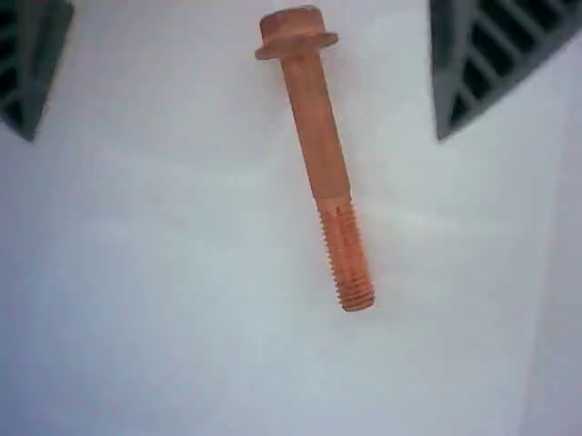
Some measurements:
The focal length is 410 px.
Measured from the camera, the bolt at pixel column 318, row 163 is 0.200m away.
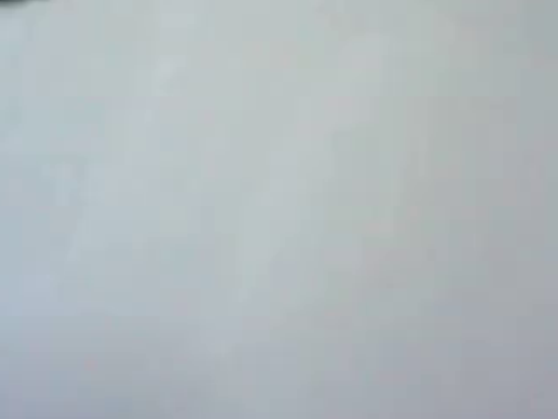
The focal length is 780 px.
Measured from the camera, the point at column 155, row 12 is 0.203m away.
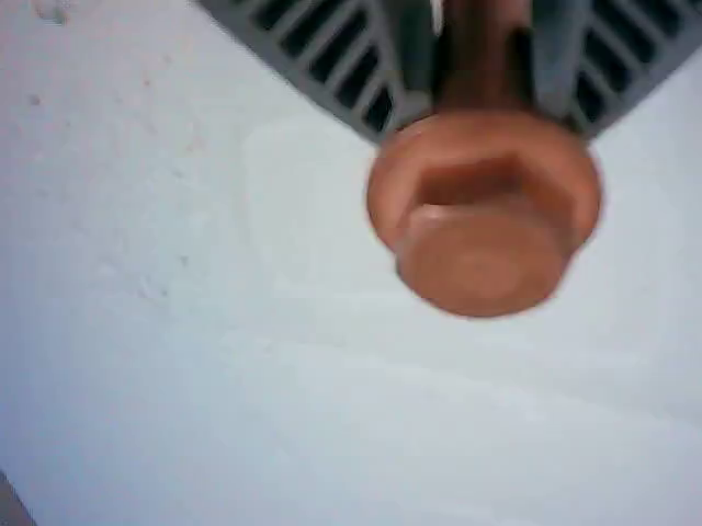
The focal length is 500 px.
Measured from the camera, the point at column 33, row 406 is 0.195m away.
